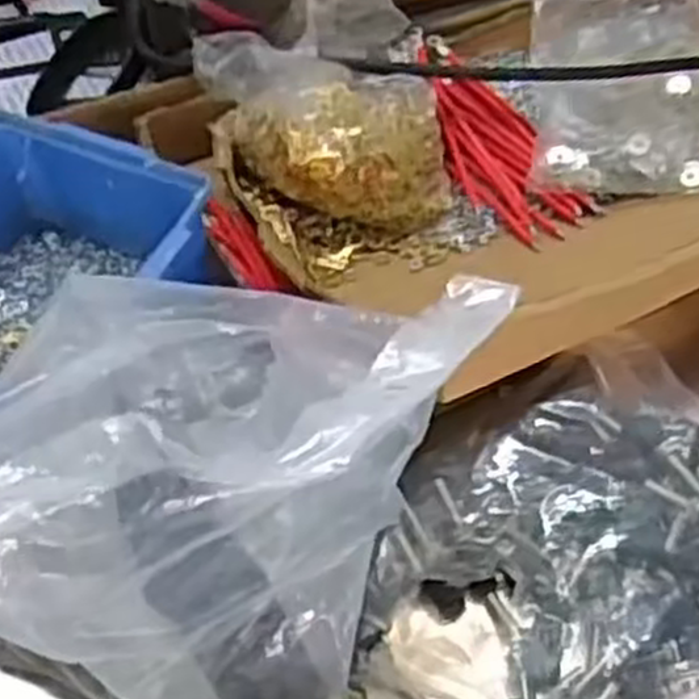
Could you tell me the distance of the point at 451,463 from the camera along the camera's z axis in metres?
0.427

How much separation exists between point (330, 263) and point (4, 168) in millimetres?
162

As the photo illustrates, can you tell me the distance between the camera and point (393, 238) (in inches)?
20.92

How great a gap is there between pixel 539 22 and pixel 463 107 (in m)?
0.068

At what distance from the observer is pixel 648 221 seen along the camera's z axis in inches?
20.27

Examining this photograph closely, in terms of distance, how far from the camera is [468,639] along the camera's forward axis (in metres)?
0.400

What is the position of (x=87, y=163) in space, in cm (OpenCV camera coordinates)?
(-12.0, -8.5, 50.5)

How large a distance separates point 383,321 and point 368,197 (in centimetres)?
19.0

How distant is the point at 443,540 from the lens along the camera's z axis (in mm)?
408

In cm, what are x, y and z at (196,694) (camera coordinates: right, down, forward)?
(-5.1, 11.6, 34.3)

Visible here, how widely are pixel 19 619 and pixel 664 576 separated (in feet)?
0.794

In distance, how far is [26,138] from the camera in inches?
20.19

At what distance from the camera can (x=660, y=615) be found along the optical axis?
38.1cm

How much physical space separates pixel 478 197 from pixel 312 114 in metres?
0.097

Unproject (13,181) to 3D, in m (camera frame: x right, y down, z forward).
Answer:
(-0.163, -0.080, 0.533)

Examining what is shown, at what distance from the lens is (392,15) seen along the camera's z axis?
0.570 metres

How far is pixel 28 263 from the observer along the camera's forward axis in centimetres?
53.3
